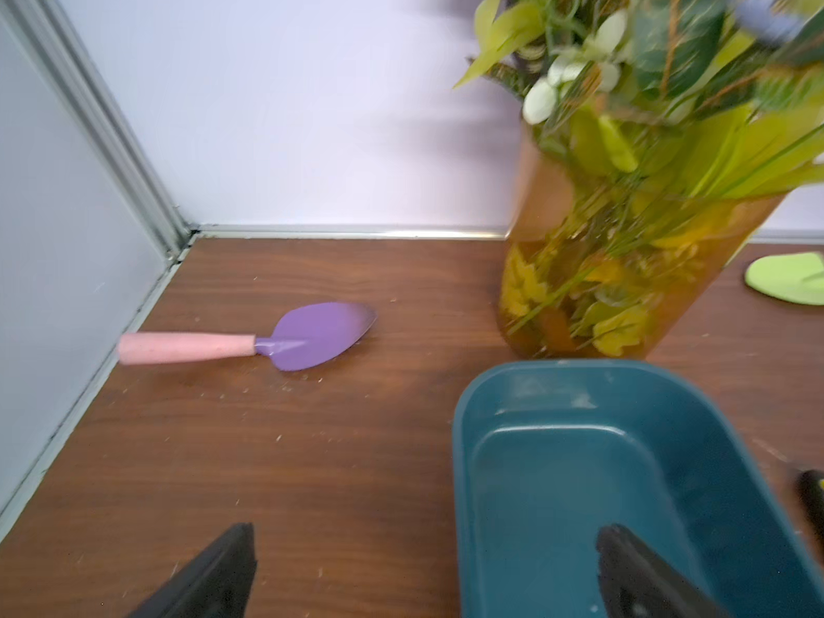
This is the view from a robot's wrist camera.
How deep is the purple trowel relative to the fingertips, in the gripper's pointing direction? Round it.
23 centimeters
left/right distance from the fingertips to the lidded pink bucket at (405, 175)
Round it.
not in frame
